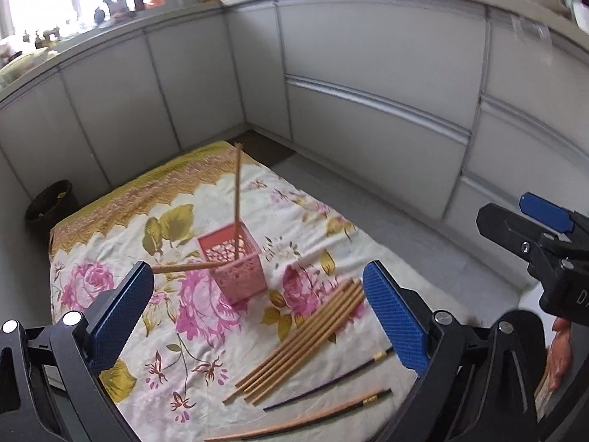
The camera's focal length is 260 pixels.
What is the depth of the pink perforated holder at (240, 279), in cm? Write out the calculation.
Actual size ≈ 7.1 cm
Edges: (211, 273), (260, 250)
Apparent size = √((260 − 211)² + (273 − 250)²) = 54 px
Distance from the camera = focal length × actual size / apparent size = 260 × 7.1 / 54 = 34.2 cm
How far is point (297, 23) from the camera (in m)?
0.760
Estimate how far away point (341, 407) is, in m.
0.229
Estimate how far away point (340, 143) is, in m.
0.919
